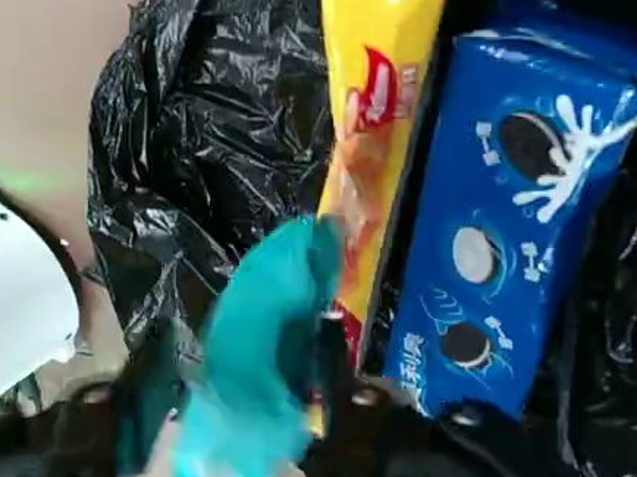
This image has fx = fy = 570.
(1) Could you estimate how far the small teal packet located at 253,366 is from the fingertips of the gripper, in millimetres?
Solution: 8 millimeters
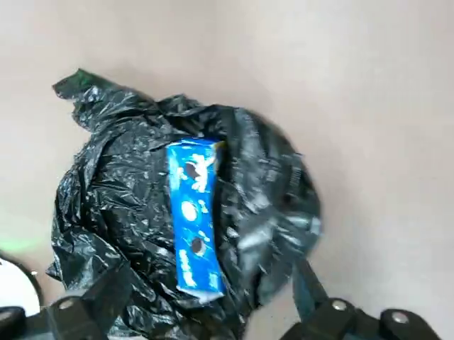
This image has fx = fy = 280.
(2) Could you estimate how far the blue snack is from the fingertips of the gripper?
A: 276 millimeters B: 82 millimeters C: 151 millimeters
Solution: C: 151 millimeters
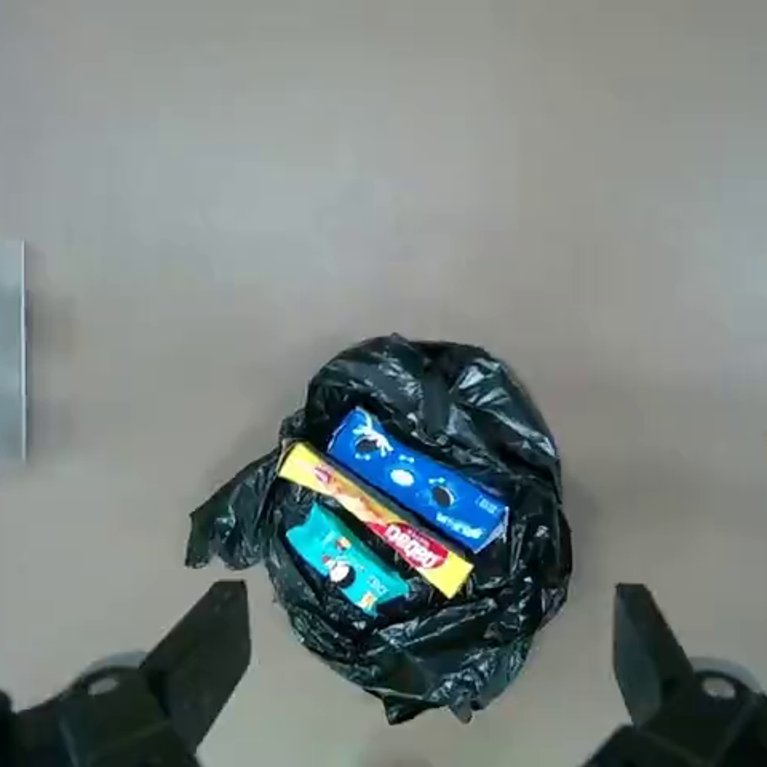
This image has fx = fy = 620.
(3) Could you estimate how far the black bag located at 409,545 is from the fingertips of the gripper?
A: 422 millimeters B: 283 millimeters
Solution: A: 422 millimeters
